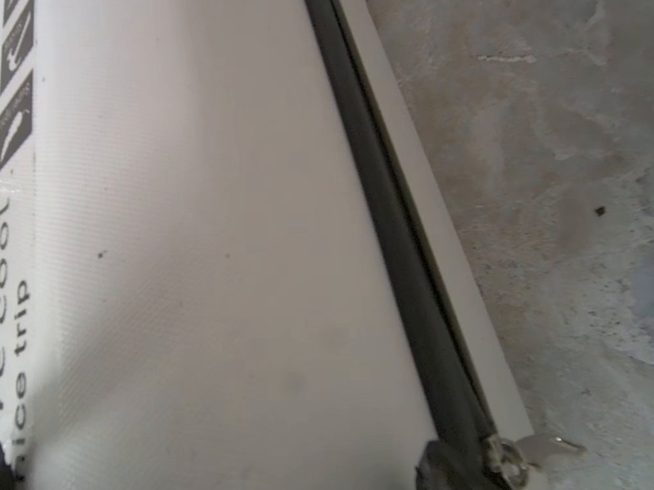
Input: please estimate depth for the spot at pixel <15, 201>
(Unit: mm)
Output: Roughly 99 mm
Input: Which is closer: the spot at pixel <459, 31>, the spot at pixel <151, 116>?
Output: The spot at pixel <151, 116>
Input: I want to know how far the spot at pixel <222, 62> is from the camera. (Unit: mm)
Output: Roughly 109 mm
